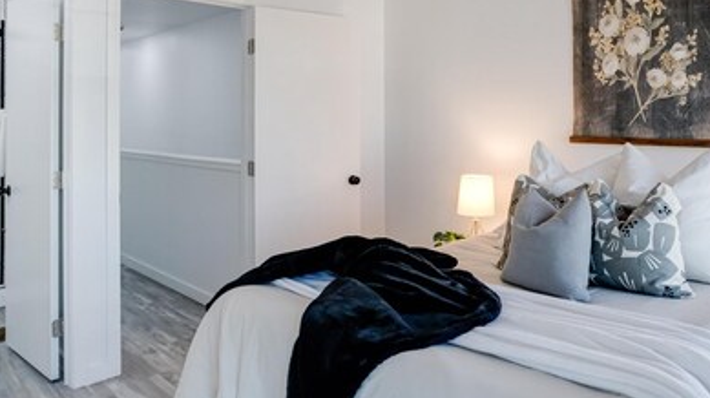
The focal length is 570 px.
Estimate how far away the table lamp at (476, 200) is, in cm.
338.7
